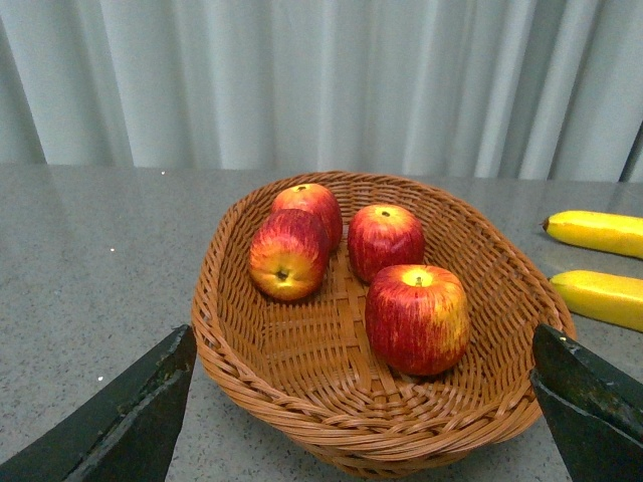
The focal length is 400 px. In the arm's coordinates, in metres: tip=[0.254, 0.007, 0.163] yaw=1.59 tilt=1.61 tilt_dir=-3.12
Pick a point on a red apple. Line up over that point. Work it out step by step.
Red apple: at (416, 315)
Spot straight below the gripper: below the picture
Offset right in the picture ≈ 0.050 m
Offset up in the picture ≈ 0.110 m
Picture right, in the arm's axes = (cos(yaw), sin(yaw)) = (cos(1.59), sin(1.59)) = (-0.019, 1.000)
Picture up, in the arm's axes = (-sin(yaw), cos(yaw)) = (-1.000, -0.019)
Move = offset right × picture right + offset up × picture up = 0.050 × (-0.019, 1.000) + 0.110 × (-1.000, -0.019) = (-0.111, 0.048) m
New position = tip + move = (0.254, 0.007) + (-0.111, 0.048) = (0.143, 0.055) m
Length of the move = √((-0.111)² + 0.048²) = 0.121 m
Lined up before moving (within 0.02 m)? 0.121 ≥ 0.02, so no
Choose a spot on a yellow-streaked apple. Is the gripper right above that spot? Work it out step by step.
Yellow-streaked apple: at (288, 245)
Spot straight below the gripper: below the picture
Offset right in the picture ≈ -0.030 m
Offset up in the picture ≈ 0.192 m
Picture right, in the arm's axes = (cos(yaw), sin(yaw)) = (cos(1.59), sin(1.59)) = (-0.019, 1.000)
Picture up, in the arm's axes = (-sin(yaw), cos(yaw)) = (-1.000, -0.019)
Move = offset right × picture right + offset up × picture up = -0.030 × (-0.019, 1.000) + 0.192 × (-1.000, -0.019) = (-0.191, -0.034) m
New position = tip + move = (0.254, 0.007) + (-0.191, -0.034) = (0.063, -0.027) m
Length of the move = √((-0.191)² + (-0.034)²) = 0.194 m
Lined up (within 0.02 m)? 0.194 ≥ 0.02, so no
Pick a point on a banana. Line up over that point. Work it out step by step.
Banana: at (610, 298)
Spot straight below the gripper: below the picture
Offset right in the picture ≈ 0.237 m
Offset up in the picture ≈ 0.192 m
Picture right, in the arm's axes = (cos(yaw), sin(yaw)) = (cos(1.59), sin(1.59)) = (-0.019, 1.000)
Picture up, in the arm's axes = (-sin(yaw), cos(yaw)) = (-1.000, -0.019)
Move = offset right × picture right + offset up × picture up = 0.237 × (-0.019, 1.000) + 0.192 × (-1.000, -0.019) = (-0.197, 0.233) m
New position = tip + move = (0.254, 0.007) + (-0.197, 0.233) = (0.057, 0.240) m
Length of the move = √((-0.197)² + 0.233²) = 0.305 m
Lined up before moving (within 0.02 m)? 0.305 ≥ 0.02, so no
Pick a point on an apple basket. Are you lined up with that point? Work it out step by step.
Apple basket: at (295, 362)
Spot straight below the gripper: below the picture
Offset right in the picture ≈ -0.023 m
Offset up in the picture ≈ 0.129 m
Picture right, in the arm's axes = (cos(yaw), sin(yaw)) = (cos(1.59), sin(1.59)) = (-0.019, 1.000)
Picture up, in the arm's axes = (-sin(yaw), cos(yaw)) = (-1.000, -0.019)
Move = offset right × picture right + offset up × picture up = -0.023 × (-0.019, 1.000) + 0.129 × (-1.000, -0.019) = (-0.129, -0.025) m
New position = tip + move = (0.254, 0.007) + (-0.129, -0.025) = (0.125, -0.018) m
Length of the move = √((-0.129)² + (-0.025)²) = 0.131 m
Lined up (within 0.02 m)? 0.131 ≥ 0.02, so no
